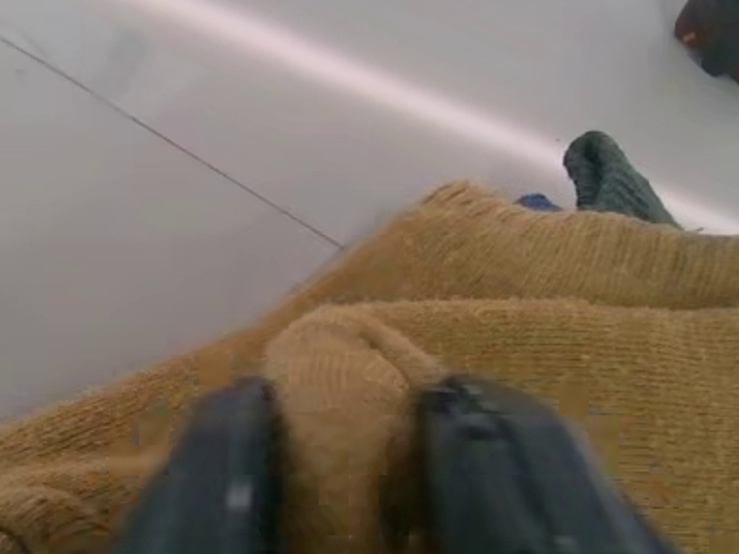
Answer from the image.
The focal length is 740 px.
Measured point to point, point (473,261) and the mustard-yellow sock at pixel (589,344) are 27 millimetres apart.
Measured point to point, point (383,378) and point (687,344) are 54 millimetres apart.
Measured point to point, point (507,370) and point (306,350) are 33 millimetres apart.
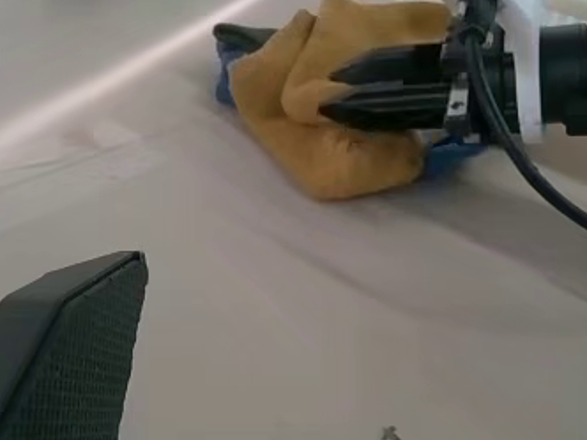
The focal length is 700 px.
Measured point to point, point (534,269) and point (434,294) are 61 millimetres apart.
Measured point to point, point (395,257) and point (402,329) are 51 millimetres apart.
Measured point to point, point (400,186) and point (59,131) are 183 millimetres apart.
